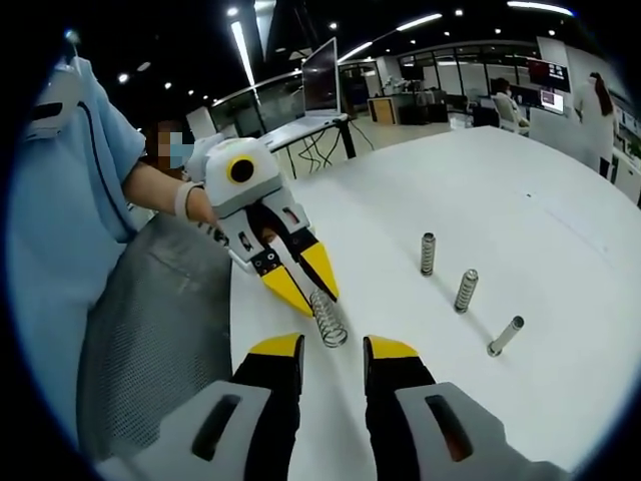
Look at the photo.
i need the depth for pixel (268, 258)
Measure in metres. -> approx. 0.169 metres
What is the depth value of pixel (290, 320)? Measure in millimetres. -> approx. 245 millimetres
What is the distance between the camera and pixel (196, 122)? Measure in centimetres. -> approx. 418.1 centimetres
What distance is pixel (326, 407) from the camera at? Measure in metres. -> approx. 0.155 metres
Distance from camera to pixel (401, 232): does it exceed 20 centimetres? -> yes
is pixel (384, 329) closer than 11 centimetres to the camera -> no
